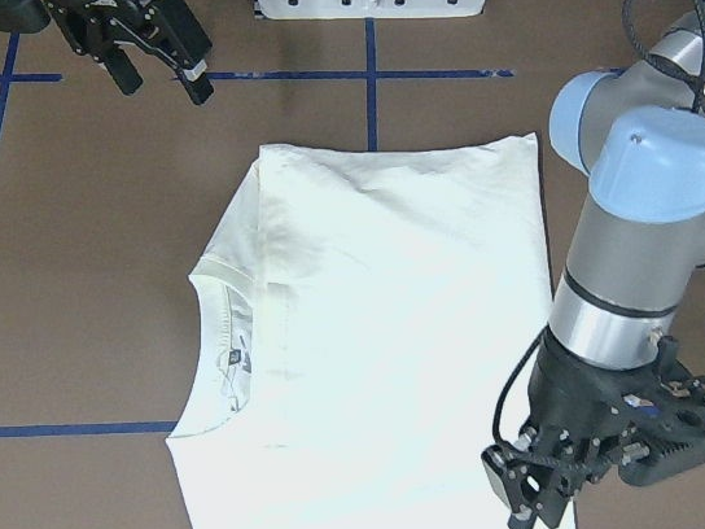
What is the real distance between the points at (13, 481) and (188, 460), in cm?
15.4
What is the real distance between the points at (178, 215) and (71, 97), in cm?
19.3
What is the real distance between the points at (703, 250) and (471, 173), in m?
0.44
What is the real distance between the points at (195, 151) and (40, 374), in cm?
27.8
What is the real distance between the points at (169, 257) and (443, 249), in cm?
27.4
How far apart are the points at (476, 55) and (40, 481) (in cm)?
63.2
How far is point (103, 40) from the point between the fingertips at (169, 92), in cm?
6.8
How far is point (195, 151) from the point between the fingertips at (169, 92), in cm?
15.2
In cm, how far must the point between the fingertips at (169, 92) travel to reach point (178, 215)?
15.5
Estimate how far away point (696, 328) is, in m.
0.89
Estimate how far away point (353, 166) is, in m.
0.93
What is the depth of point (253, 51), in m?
1.01
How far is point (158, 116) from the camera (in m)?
0.96
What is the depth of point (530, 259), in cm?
88.0
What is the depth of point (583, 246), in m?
0.54
